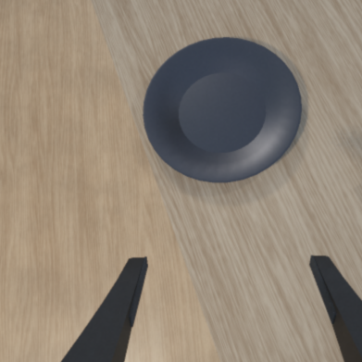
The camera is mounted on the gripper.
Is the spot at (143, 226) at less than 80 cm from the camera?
yes
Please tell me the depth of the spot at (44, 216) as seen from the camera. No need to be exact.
Around 43 cm.
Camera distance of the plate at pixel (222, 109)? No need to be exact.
42 cm.
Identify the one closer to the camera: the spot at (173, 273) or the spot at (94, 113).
Closer: the spot at (173, 273)
